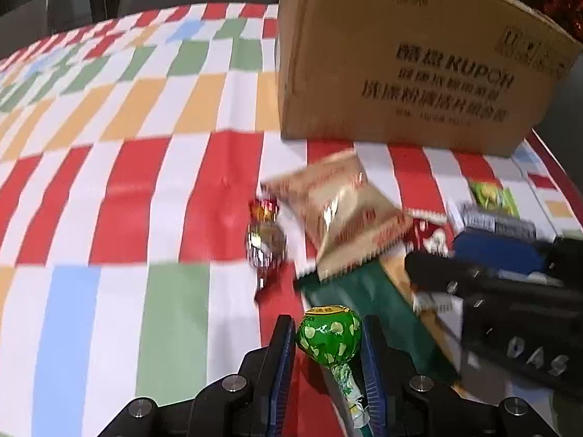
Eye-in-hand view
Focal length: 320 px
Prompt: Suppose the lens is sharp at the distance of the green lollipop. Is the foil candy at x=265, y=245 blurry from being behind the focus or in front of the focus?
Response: behind the focus

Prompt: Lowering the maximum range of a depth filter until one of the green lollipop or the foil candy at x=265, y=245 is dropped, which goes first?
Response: the foil candy

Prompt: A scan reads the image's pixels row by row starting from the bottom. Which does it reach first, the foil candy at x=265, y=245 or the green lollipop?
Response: the green lollipop

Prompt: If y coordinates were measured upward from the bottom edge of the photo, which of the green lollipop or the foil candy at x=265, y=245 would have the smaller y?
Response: the green lollipop

